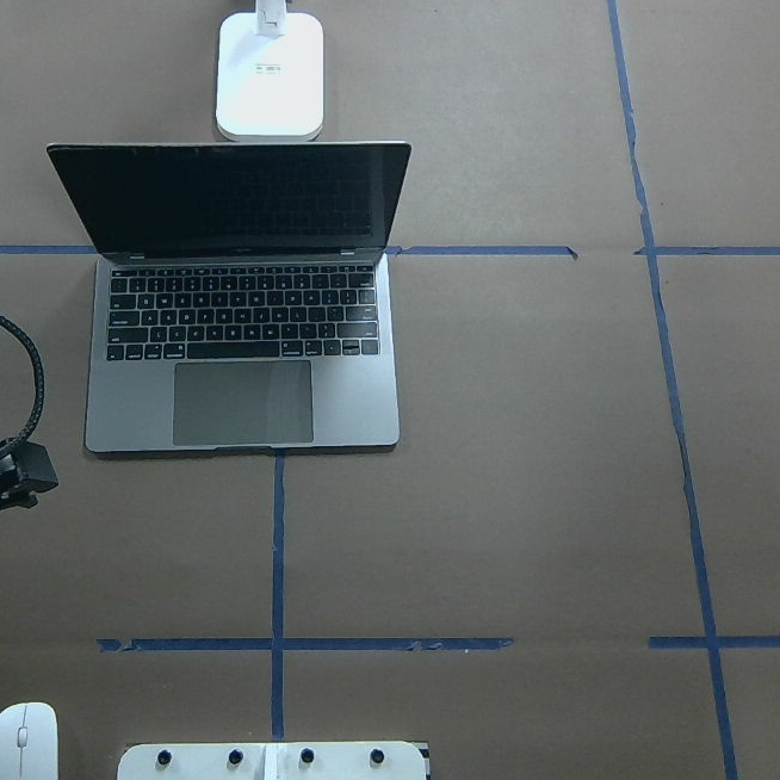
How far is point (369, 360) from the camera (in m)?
0.843
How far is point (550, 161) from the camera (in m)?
0.940
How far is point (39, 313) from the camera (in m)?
0.866
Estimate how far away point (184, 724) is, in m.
0.733
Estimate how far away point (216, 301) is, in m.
0.863
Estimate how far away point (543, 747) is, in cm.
73.1
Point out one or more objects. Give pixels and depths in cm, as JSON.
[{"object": "white computer mouse", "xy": [24, 736], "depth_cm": 70.7}, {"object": "white desk lamp", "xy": [270, 60], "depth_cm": 96.0}]
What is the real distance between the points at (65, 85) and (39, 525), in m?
0.510
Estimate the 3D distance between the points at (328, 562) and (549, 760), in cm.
25.4
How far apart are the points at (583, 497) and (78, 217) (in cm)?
59.1
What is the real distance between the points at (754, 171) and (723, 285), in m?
0.153
